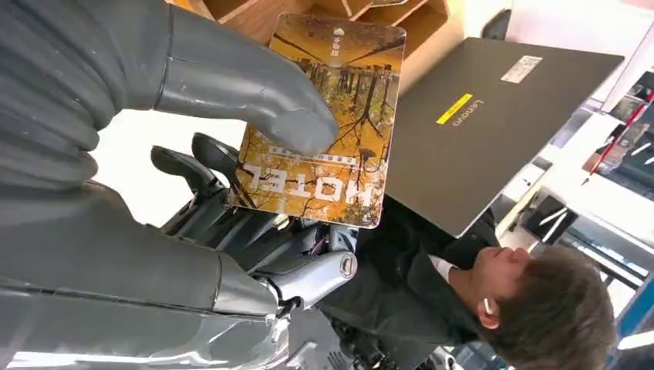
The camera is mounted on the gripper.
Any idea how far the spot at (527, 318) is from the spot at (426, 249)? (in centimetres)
I get 20.8 cm.
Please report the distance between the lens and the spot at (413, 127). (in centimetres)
Depth: 53.1 cm.
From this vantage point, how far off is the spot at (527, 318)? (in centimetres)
Somewhere near 50.5 cm.
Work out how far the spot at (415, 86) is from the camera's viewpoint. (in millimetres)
About 600 mm from the camera.
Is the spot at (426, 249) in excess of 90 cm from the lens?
no
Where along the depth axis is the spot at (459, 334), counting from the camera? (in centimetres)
Depth: 64.0 cm.
